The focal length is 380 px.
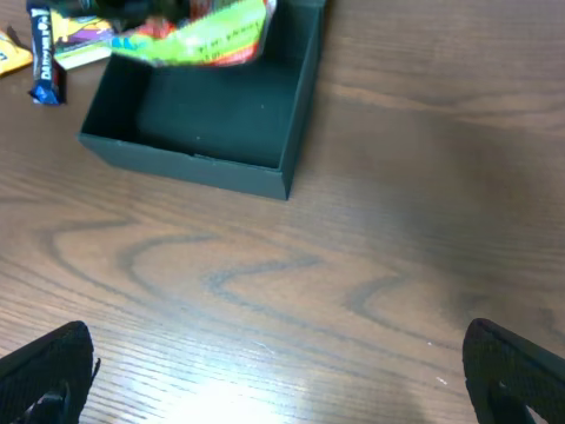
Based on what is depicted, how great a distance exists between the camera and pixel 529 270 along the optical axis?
36.7 cm

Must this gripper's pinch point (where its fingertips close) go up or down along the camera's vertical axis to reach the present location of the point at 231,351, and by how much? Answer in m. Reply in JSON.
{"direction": "down", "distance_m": 0.098}

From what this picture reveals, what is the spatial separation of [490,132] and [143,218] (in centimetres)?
38.0

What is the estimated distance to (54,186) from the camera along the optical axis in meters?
0.419

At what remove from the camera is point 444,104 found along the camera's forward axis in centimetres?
42.0

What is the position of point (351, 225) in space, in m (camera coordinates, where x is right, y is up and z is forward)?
(0.069, -0.014, 0.388)

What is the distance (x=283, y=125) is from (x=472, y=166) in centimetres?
20.3

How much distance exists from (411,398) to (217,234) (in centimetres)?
23.7

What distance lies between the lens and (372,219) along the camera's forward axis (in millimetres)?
388

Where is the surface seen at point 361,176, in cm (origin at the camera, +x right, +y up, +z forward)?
(8.3, 3.8, 40.2)

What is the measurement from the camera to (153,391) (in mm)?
354

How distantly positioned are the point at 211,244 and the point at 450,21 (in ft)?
1.238

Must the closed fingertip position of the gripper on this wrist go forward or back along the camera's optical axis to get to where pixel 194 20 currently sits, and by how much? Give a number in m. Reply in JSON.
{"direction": "forward", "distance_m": 0.192}

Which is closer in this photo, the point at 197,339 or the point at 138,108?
the point at 197,339

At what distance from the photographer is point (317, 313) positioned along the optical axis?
0.366 m

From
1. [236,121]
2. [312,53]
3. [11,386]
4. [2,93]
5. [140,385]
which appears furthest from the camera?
[2,93]

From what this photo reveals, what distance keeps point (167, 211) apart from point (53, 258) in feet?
0.428

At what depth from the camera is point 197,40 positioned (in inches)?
10.89

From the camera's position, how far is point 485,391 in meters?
0.084

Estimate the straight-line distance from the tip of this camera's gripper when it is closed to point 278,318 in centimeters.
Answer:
28.0

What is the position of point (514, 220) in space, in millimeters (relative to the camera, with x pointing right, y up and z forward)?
(229, -9, 381)

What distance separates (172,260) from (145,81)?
0.214 meters

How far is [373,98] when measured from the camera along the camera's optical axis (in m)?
0.427

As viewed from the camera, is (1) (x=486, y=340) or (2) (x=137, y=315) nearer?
(1) (x=486, y=340)

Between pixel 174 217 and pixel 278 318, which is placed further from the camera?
pixel 174 217

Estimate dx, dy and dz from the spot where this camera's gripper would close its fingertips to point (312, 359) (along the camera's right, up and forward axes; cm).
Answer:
(3.1, -10.3, 26.0)

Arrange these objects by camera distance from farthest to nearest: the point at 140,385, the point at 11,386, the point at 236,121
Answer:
the point at 236,121 > the point at 140,385 > the point at 11,386
